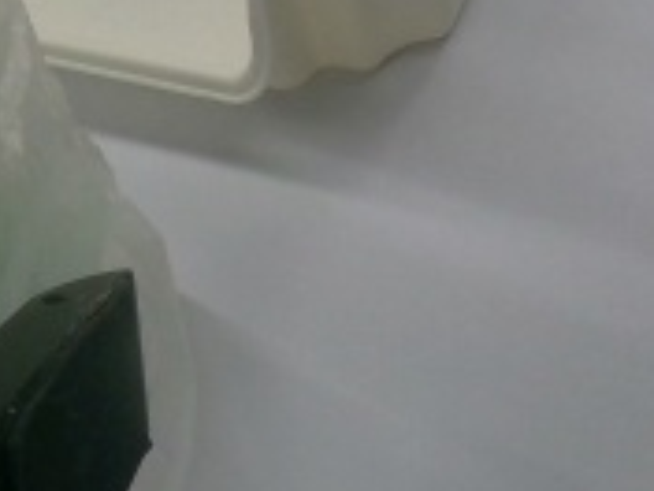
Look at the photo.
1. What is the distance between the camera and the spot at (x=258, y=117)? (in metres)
0.222 metres.
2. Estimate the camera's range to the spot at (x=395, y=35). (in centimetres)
20.6 centimetres.
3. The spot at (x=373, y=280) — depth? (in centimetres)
18.8 centimetres.
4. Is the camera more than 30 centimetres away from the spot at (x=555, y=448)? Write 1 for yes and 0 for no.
0
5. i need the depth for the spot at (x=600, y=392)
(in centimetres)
16.2 centimetres.
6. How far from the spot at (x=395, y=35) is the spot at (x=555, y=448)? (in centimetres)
10.9 centimetres.
